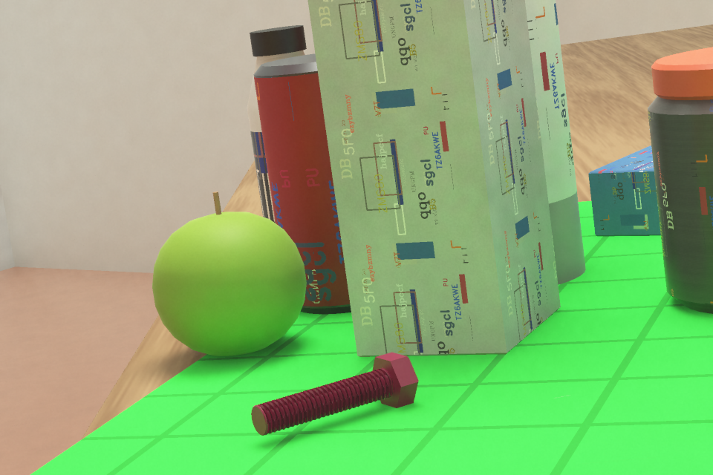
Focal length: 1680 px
Prompt: Where along the depth axis is the bolt at (x=341, y=395), counting from the camera (mm)?
Response: Approx. 629 mm

Prompt: Where along the depth axis is point (x=73, y=202), counting from the camera (mm)?
Response: Approx. 4687 mm

Prompt: Where along the depth axis is point (x=255, y=266), counting from the camera (mm)?
Response: Approx. 730 mm

Prompt: Where along the depth axis is point (x=685, y=238), counting from the camera (mm)?
Response: Approx. 713 mm

Prompt: Where along the depth axis is point (x=532, y=167), counting from the camera (mm)?
Response: Approx. 738 mm

Prompt: Where along the depth axis is point (x=589, y=203), counting from the camera (mm)?
Response: Approx. 1016 mm

